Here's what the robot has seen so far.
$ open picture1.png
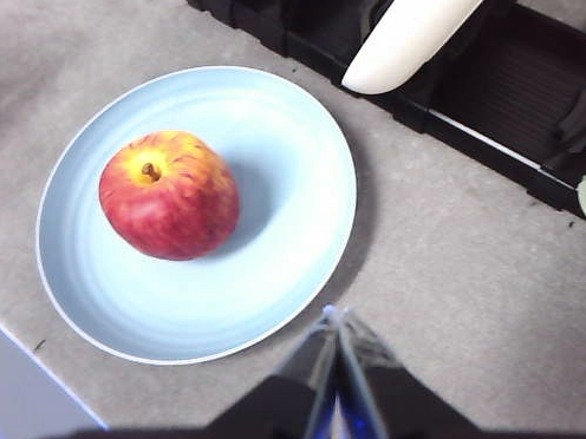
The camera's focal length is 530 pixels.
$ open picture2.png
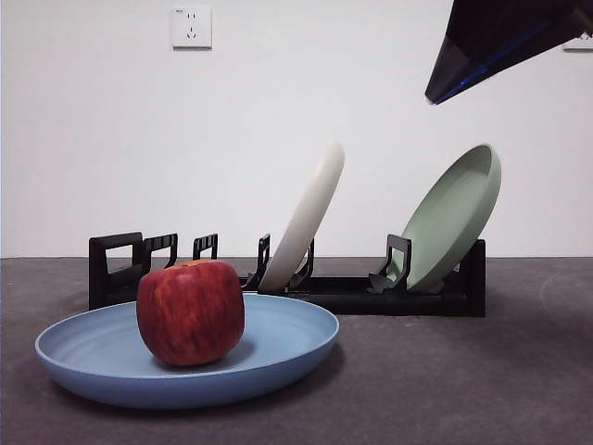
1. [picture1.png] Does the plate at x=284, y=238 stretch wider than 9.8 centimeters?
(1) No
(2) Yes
(2) Yes
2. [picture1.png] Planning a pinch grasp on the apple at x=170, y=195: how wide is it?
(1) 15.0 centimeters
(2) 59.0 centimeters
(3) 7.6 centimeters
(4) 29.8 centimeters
(3) 7.6 centimeters
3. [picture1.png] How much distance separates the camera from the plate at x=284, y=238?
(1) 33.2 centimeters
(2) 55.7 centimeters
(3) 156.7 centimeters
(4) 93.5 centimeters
(1) 33.2 centimeters
